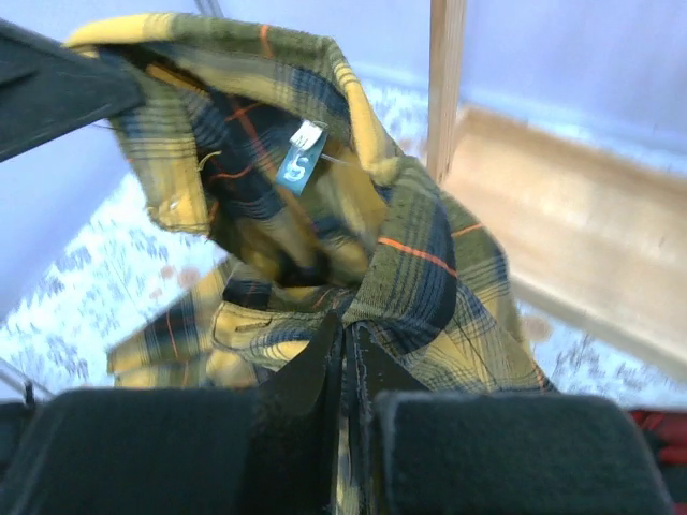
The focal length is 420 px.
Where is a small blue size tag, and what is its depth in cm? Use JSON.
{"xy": [297, 161], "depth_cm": 20.0}
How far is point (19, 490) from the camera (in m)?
0.030
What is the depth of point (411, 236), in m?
0.141
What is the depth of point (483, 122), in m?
0.638
